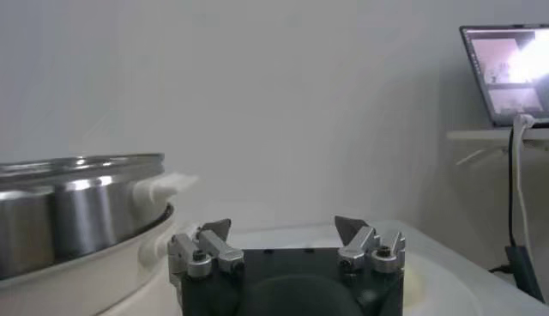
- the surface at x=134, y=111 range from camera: 660 millimeters.
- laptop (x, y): x=505, y=74
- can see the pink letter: No.
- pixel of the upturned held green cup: Upturned held green cup not found.
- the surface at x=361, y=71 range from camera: 714 millimeters.
